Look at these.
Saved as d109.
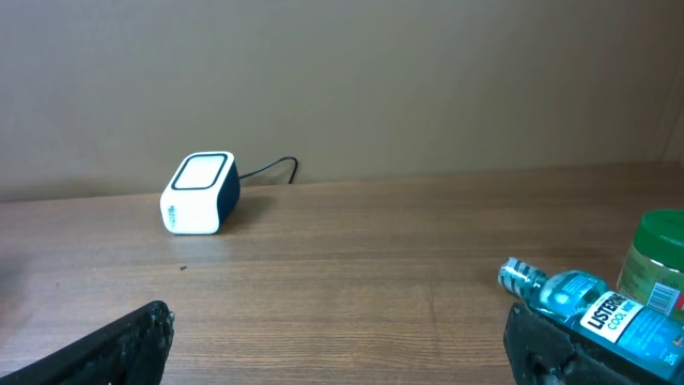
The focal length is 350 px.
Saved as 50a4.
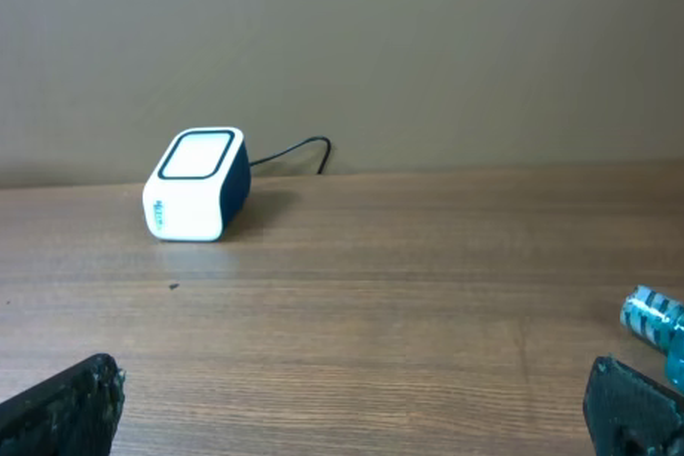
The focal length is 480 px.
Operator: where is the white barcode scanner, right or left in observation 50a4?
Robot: left
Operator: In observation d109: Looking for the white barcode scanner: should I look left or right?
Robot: left
